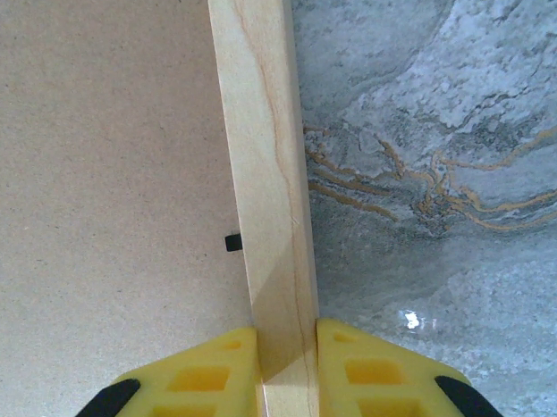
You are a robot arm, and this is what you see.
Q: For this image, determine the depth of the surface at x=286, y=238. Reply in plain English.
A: 3.3 inches, roughly.
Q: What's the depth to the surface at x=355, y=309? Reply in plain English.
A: The camera is 3.9 inches from the surface at x=355, y=309.
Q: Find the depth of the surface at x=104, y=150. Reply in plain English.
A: Close to 4.0 inches.
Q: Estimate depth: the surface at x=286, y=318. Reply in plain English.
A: About 3.4 inches.
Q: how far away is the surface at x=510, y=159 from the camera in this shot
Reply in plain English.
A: Maybe 3.2 inches.
